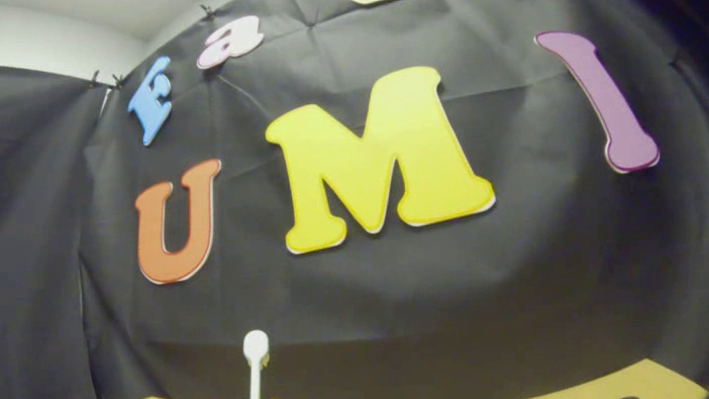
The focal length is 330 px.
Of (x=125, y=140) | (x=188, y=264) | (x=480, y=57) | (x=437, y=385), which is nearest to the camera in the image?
(x=437, y=385)

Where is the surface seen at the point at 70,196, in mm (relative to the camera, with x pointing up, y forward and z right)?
(69, 856, -1021)

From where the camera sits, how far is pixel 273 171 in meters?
0.65

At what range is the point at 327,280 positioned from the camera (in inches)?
20.67

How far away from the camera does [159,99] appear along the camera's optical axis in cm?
91.5

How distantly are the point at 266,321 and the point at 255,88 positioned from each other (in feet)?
2.01

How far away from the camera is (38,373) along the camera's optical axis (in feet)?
1.54

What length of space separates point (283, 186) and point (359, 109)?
0.749 feet

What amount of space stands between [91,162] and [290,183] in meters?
0.98

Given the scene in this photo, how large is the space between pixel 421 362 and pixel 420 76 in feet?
1.85

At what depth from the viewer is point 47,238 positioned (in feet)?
2.34

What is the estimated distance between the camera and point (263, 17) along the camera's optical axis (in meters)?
0.83

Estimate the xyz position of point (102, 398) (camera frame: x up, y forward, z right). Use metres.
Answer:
(-0.722, 0.614, -0.785)

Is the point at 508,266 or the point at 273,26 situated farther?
the point at 273,26

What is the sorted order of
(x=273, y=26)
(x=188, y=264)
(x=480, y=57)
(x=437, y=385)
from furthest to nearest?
(x=273, y=26), (x=188, y=264), (x=480, y=57), (x=437, y=385)

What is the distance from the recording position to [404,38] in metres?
0.63

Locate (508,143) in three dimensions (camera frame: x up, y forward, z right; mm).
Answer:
(113, 489, 260)

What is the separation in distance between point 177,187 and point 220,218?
201 millimetres

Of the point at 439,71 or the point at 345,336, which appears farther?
the point at 439,71

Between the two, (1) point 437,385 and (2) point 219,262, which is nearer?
(1) point 437,385

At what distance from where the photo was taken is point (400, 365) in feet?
1.47

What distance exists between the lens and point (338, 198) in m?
0.57

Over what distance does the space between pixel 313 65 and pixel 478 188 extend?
467mm
